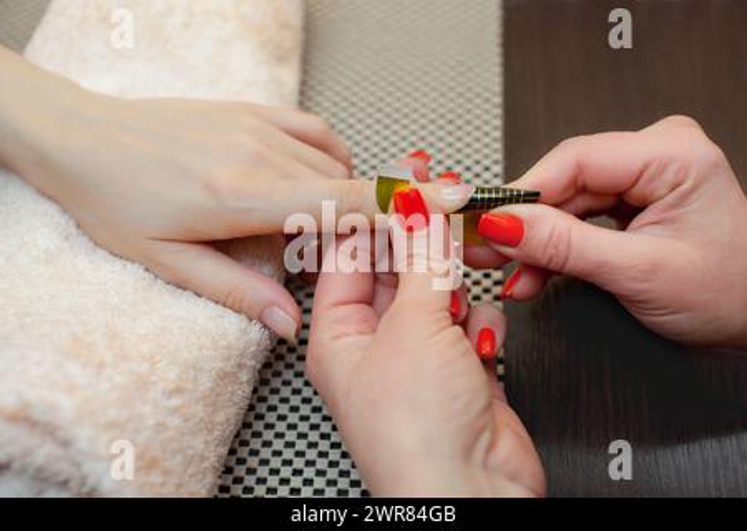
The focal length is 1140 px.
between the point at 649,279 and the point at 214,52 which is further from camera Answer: the point at 214,52
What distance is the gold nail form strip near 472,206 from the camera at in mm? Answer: 409 millimeters
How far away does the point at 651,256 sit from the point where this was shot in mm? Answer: 401 millimeters
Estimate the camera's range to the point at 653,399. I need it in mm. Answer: 417 millimeters
